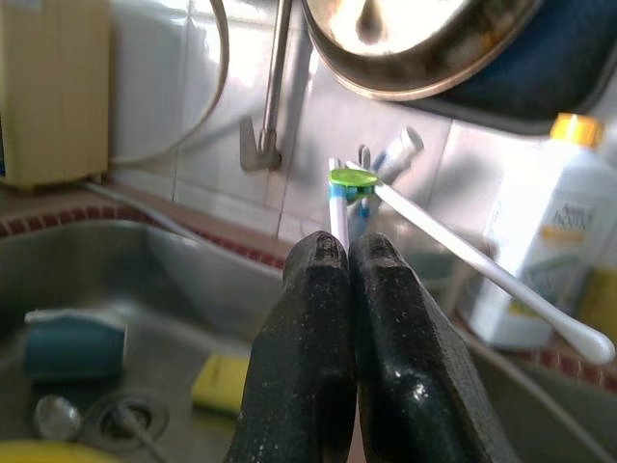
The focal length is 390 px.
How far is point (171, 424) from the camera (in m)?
0.415
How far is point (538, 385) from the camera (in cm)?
38.1
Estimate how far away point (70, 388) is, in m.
0.427
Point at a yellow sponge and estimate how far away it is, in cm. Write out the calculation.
Location: (219, 383)
Opposite edges: (214, 409), (224, 356)
Span in the image = √((224 - 214)² + (409 - 356)²) = 54 px
Physical span ≈ 6.4 cm
Depth = focal length × physical span / span in the image = 390 × 6.4 / 54 = 46.2 cm
